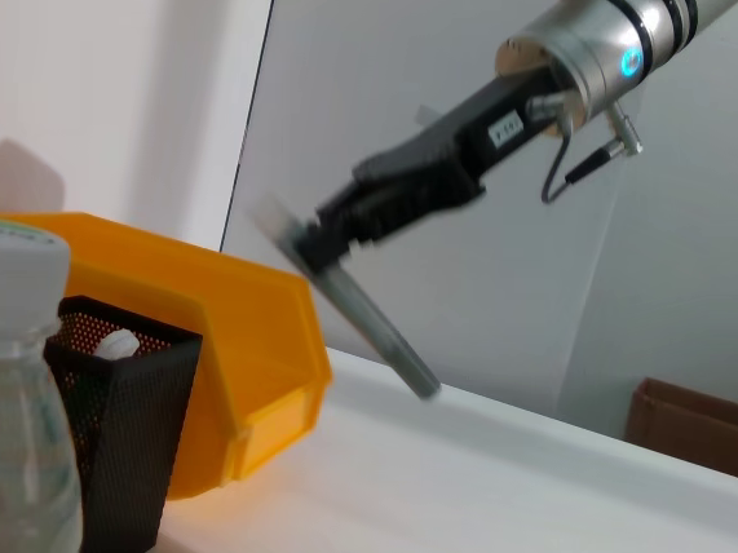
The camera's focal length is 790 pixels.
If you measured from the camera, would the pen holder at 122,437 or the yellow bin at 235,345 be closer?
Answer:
the pen holder
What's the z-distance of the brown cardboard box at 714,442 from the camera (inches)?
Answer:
~96.8 in
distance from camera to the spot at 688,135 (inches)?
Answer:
~105.8 in
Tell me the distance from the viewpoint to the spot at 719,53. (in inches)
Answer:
~103.5 in
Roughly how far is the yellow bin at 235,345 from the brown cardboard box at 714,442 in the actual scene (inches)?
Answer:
~90.1 in
